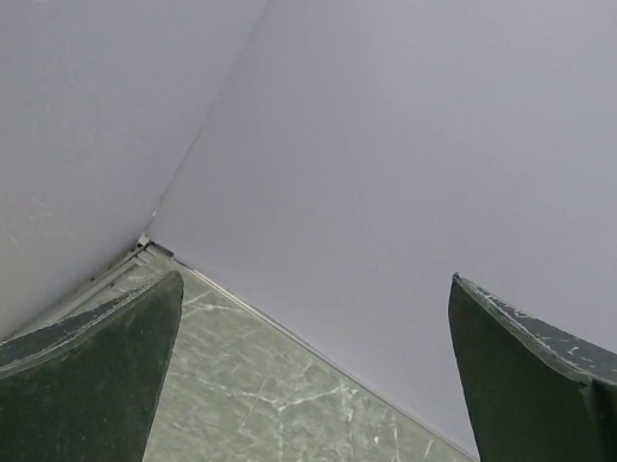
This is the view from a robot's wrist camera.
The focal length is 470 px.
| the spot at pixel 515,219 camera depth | 73.5 cm |
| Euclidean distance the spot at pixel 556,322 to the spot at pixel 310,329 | 44.4 cm |
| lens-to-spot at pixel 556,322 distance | 78.2 cm |
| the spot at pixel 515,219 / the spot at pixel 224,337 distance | 51.8 cm |
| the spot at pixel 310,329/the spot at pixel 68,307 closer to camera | The spot at pixel 68,307 |
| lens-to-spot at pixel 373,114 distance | 72.5 cm |
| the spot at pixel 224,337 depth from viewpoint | 78.9 cm |
